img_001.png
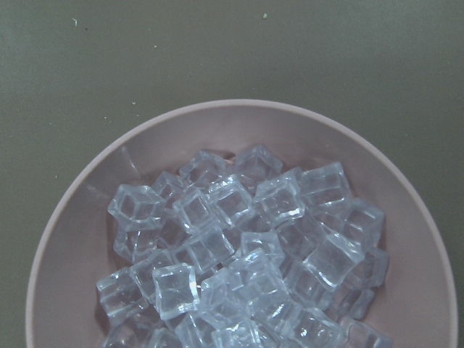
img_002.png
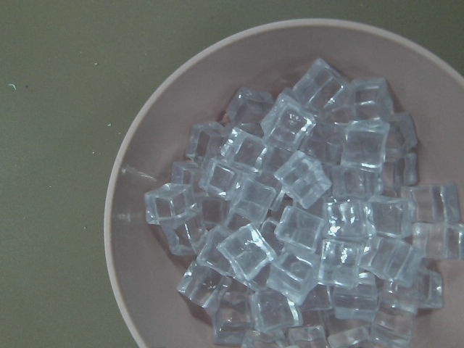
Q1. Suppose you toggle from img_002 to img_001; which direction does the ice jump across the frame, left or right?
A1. left

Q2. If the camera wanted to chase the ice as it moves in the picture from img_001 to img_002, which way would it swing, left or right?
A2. right

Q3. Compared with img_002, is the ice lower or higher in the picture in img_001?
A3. lower

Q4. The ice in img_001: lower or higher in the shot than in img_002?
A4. lower

